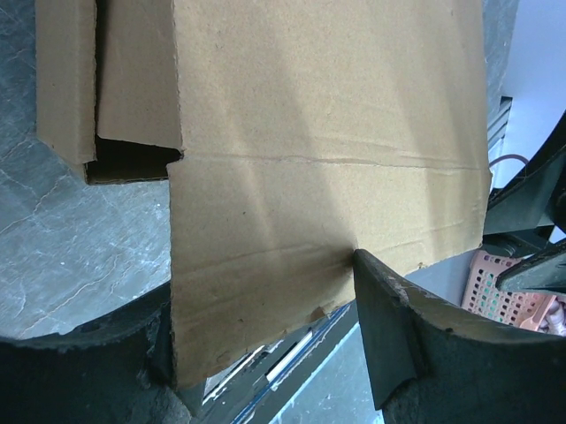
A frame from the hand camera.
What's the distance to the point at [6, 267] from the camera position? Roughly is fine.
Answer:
Approx. 0.16 meters
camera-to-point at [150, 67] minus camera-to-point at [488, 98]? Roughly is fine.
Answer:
Approx. -0.50 meters
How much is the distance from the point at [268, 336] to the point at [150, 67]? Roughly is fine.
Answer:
Approx. 0.08 meters
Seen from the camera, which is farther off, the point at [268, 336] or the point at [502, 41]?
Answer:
The point at [502, 41]
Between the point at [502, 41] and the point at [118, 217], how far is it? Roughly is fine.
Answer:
Approx. 0.62 meters
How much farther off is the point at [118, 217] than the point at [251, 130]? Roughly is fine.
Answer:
Approx. 0.09 meters
